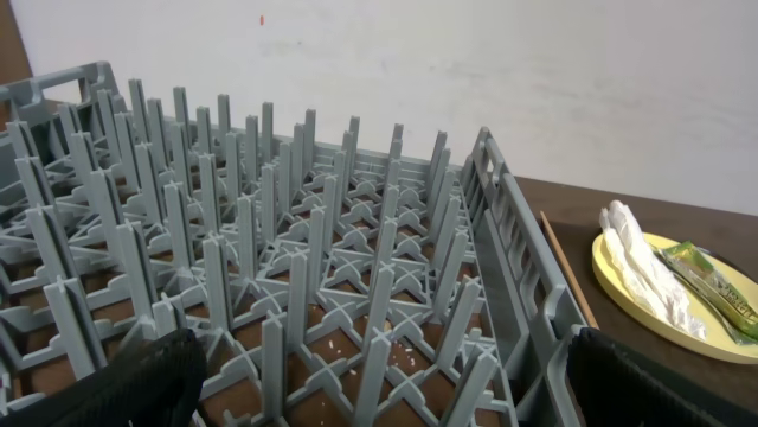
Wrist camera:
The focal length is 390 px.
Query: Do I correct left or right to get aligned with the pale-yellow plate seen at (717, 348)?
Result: right
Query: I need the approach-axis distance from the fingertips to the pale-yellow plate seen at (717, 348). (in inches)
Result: 6.8
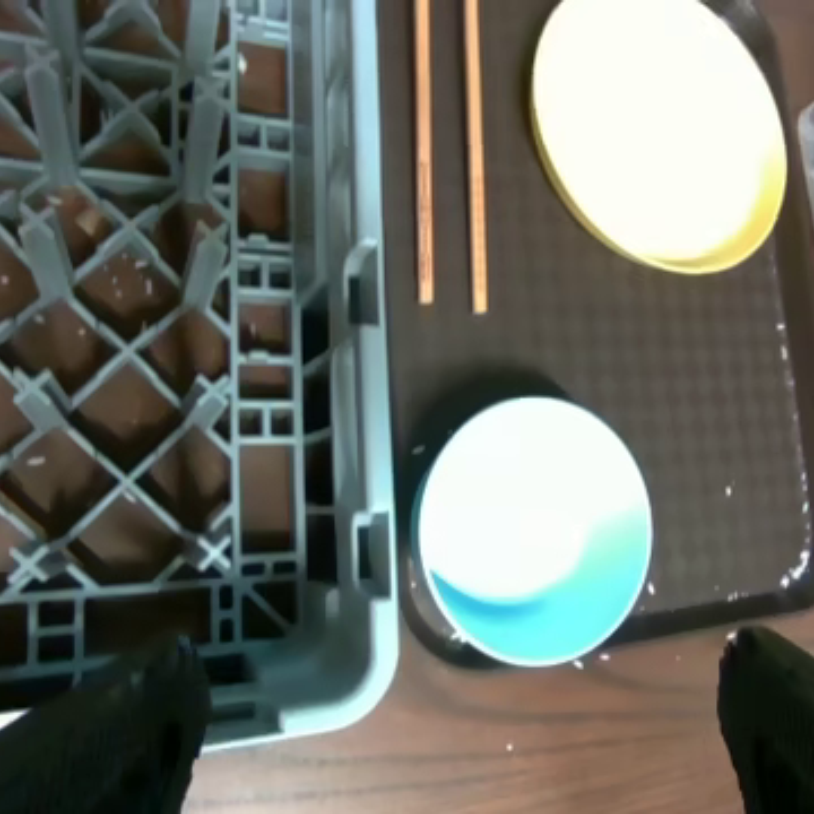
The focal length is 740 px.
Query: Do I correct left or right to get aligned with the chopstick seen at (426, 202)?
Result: left
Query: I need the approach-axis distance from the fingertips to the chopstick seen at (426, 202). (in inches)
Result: 12.3
